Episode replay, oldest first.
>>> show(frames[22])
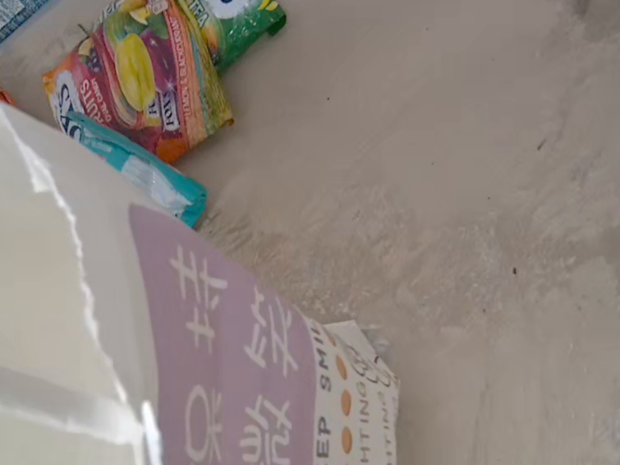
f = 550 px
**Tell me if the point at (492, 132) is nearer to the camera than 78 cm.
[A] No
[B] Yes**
[B]

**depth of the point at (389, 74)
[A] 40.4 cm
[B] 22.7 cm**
[A]

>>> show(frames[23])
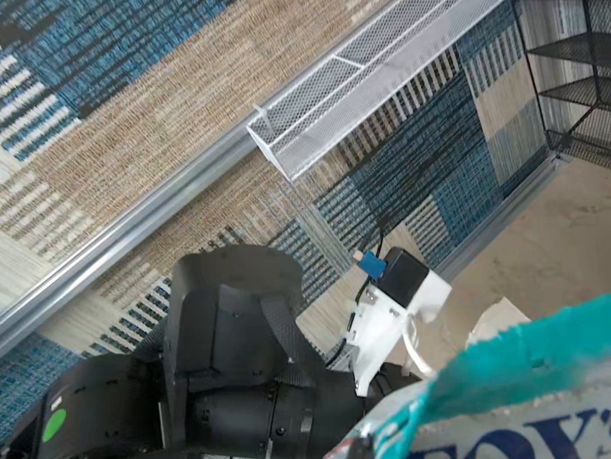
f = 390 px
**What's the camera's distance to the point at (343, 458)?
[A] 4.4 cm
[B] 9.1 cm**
[B]

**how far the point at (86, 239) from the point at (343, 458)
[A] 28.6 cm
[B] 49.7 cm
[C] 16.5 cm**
[B]

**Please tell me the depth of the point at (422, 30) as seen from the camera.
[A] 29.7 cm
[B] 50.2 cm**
[B]

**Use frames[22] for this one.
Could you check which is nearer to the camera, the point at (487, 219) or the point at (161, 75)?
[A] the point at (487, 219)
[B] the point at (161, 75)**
[A]

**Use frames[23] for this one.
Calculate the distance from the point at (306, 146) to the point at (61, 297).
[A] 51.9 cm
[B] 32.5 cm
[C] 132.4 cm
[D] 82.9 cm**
[B]

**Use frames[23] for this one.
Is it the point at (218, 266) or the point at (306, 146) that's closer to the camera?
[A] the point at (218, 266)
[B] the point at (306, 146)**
[A]

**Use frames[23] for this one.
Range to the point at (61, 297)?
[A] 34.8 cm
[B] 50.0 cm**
[B]

